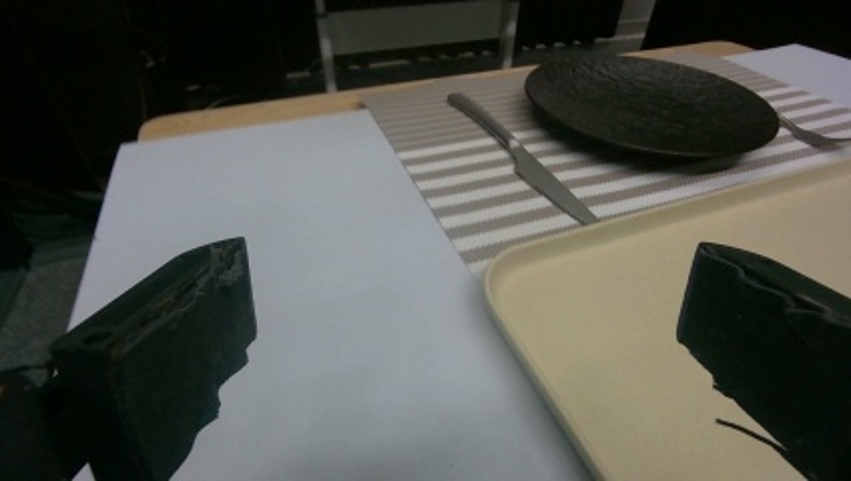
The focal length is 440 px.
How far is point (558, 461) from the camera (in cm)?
17.1
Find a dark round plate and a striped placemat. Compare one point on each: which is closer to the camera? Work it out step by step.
Dark round plate: at (651, 103), depth ~ 40.9 cm
Striped placemat: at (472, 169), depth ~ 33.4 cm
Comparison: 33.4 < 40.9
Closer: striped placemat
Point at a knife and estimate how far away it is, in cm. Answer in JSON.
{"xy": [520, 159], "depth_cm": 34.0}
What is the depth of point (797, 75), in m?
0.493
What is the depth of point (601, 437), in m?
0.175
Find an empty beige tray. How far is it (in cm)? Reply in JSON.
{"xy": [625, 331], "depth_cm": 21.5}
